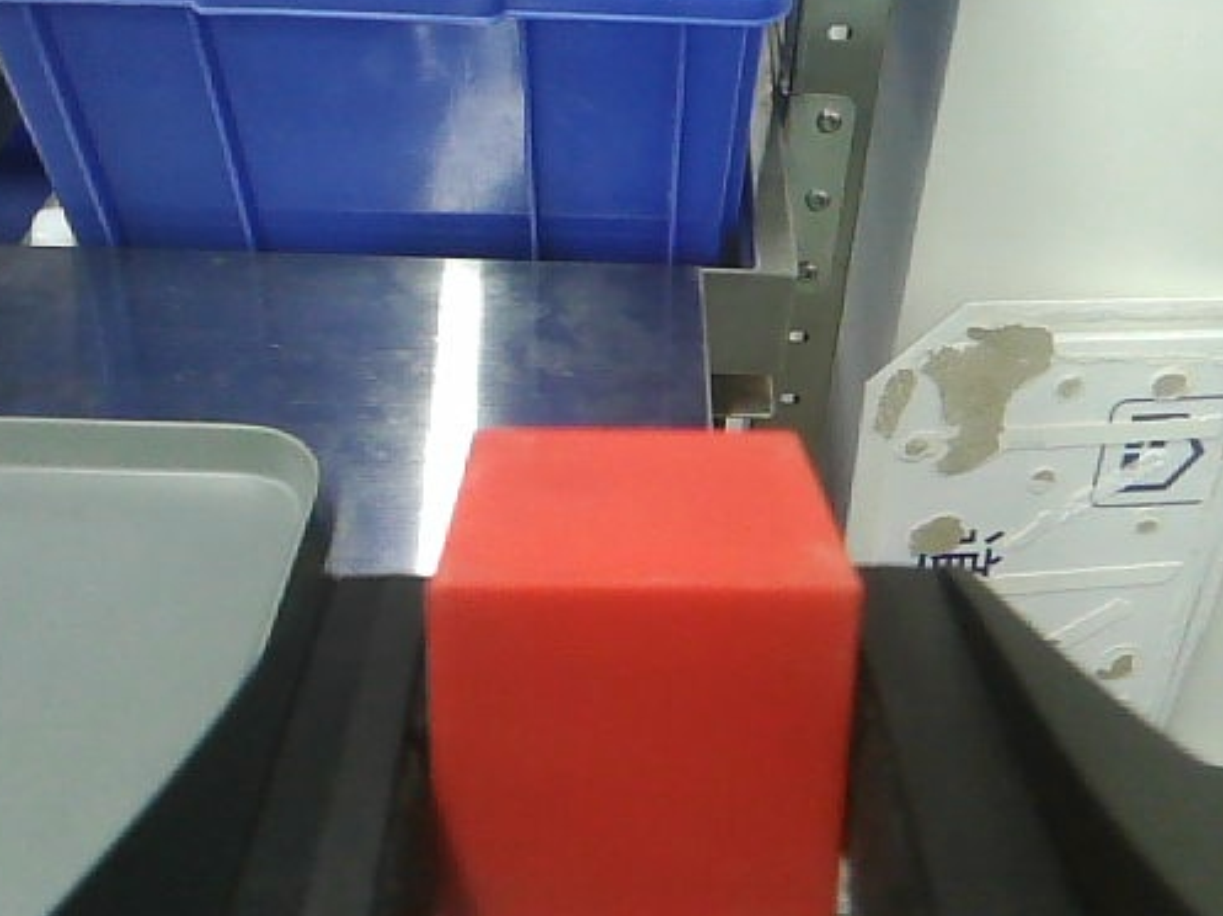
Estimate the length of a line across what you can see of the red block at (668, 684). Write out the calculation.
Real span ≈ 3.1 cm
Endpoints: (431, 682), (851, 686)
Span in pixels = √((851 − 431)² + (686 − 682)²) = 420 px
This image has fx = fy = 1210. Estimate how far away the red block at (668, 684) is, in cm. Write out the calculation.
Distance = focal length × real span ÷ span in pixels = 1210 × 3.1 ÷ 420 = 8.9 cm
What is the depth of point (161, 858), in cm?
6.9
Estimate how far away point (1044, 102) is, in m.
0.744
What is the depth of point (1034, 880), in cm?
7.4
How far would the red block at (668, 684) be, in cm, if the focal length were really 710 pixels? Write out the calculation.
Distance = focal length × real span ÷ span in pixels = 710 × 3.1 ÷ 420 = 5.2 cm
